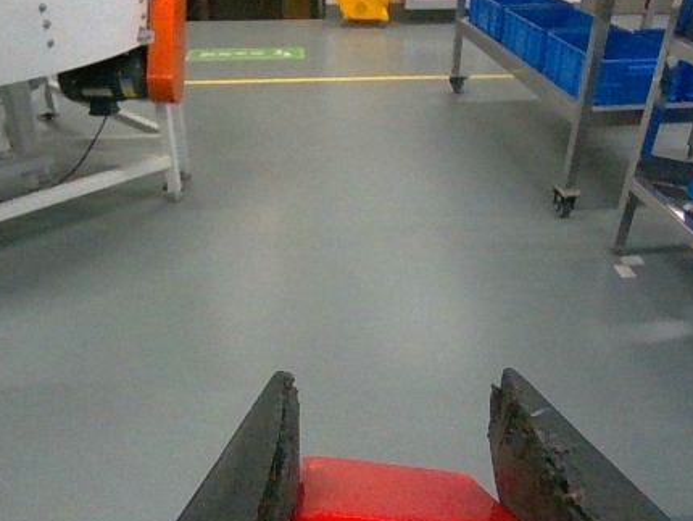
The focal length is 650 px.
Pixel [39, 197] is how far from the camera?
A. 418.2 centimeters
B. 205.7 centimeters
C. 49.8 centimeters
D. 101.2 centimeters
B
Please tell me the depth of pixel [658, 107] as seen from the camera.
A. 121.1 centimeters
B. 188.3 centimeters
B
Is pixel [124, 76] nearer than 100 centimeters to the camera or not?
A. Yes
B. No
B
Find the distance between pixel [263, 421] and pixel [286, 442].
0.7 centimeters
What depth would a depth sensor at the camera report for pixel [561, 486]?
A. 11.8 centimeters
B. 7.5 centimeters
B
